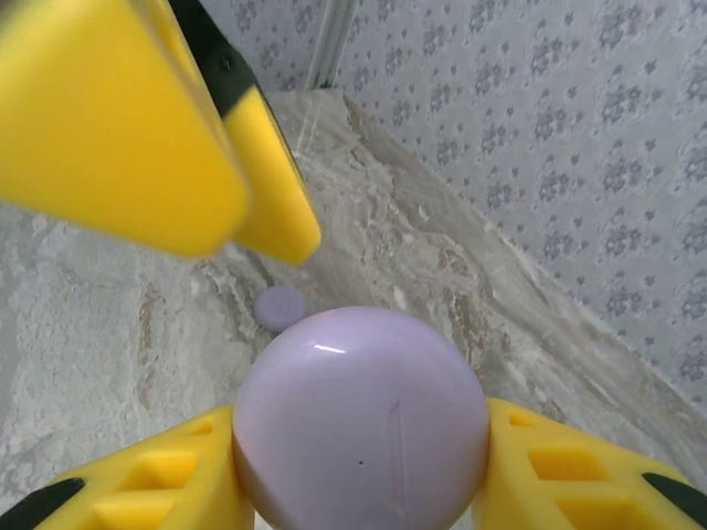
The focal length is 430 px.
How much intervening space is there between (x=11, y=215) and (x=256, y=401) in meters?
0.462

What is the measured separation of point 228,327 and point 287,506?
349 mm

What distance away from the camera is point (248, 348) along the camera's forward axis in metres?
0.397

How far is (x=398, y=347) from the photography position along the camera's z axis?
0.243ft

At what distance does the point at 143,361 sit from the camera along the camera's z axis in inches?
14.06

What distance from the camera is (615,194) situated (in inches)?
21.88

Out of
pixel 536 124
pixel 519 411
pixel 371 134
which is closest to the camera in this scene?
pixel 519 411

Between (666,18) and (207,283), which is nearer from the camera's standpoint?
(207,283)

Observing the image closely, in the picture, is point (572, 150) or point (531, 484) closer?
point (531, 484)

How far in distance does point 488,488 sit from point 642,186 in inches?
23.03

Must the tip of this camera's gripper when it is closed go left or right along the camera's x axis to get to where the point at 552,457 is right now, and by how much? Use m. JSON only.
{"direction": "right", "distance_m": 0.032}

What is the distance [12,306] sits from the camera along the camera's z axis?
35.2 centimetres

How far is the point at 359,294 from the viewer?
0.486 m

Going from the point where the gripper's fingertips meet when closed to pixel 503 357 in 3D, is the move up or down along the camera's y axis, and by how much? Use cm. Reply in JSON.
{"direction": "down", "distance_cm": 7.1}

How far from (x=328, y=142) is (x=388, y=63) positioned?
0.200m

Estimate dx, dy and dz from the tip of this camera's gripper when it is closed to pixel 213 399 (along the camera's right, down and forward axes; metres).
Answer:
(-0.118, 0.076, 0.262)

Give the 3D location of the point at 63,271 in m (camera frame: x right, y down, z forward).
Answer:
(-0.265, 0.006, 0.387)

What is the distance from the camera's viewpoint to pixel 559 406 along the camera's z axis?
0.471 meters

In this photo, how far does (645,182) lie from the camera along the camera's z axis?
52.7cm

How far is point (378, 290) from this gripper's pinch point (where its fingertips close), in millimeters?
407

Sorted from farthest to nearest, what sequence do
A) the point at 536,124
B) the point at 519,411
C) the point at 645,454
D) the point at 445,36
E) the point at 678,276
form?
the point at 445,36 → the point at 536,124 → the point at 678,276 → the point at 645,454 → the point at 519,411

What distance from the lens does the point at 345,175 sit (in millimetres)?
635

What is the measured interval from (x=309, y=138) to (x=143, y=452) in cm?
64.4

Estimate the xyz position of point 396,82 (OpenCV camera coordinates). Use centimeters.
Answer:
(7.0, -31.8, 75.0)

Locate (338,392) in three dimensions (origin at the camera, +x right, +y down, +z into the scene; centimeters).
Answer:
(-0.3, 2.2, 7.2)

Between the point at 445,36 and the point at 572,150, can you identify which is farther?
the point at 445,36
